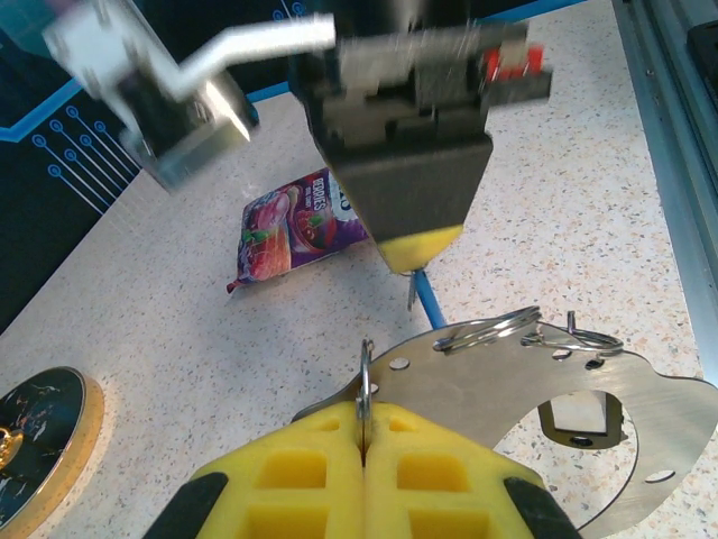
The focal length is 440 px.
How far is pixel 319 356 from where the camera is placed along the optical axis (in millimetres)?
313

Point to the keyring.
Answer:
(494, 329)

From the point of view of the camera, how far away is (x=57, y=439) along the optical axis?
1.107 feet

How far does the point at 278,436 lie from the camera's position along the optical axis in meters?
0.075

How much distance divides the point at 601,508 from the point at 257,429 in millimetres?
203

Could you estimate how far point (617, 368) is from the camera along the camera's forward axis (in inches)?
4.20

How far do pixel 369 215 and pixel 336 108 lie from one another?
4.0 centimetres

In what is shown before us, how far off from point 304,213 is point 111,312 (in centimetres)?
25.5

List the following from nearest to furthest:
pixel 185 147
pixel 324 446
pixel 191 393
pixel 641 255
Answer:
pixel 324 446, pixel 185 147, pixel 641 255, pixel 191 393

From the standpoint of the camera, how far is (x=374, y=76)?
0.113 m

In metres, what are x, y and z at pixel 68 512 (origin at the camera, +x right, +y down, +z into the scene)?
(-0.209, 0.176, 0.312)

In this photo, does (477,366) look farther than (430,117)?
No

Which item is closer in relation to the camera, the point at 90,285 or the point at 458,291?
the point at 458,291

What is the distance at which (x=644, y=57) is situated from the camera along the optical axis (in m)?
0.388

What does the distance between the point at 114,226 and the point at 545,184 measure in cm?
57.1

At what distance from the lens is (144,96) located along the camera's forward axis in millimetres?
125

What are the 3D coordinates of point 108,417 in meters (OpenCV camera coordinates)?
(-0.210, 0.124, 0.361)

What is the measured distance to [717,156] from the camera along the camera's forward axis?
0.290 metres
